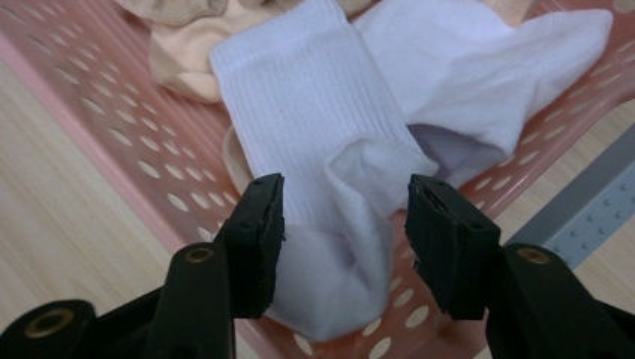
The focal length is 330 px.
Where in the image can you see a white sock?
[330,150]

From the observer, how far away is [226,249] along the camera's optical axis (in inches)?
2.77

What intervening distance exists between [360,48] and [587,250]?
11.1 cm

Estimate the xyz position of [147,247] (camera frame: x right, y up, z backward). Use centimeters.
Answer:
(-9.2, -3.7, -17.6)

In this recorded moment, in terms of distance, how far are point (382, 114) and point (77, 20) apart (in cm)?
17.0

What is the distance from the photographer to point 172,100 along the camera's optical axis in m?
0.176

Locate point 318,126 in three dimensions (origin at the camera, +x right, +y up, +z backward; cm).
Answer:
(0.1, 2.3, -14.4)

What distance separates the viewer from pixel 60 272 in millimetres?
179

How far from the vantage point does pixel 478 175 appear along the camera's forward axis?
0.476 feet

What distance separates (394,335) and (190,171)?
103 millimetres

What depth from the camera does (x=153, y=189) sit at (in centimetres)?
10.0

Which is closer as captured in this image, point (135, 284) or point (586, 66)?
point (586, 66)

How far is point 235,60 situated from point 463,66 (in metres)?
0.105

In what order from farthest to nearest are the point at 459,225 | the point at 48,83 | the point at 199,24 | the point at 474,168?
1. the point at 199,24
2. the point at 474,168
3. the point at 48,83
4. the point at 459,225

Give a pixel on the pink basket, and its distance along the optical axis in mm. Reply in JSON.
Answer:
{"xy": [111, 141], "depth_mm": 100}

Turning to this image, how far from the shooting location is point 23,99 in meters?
0.186

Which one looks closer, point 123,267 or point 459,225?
point 459,225

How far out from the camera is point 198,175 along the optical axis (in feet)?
0.467

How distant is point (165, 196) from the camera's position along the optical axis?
10.2 cm
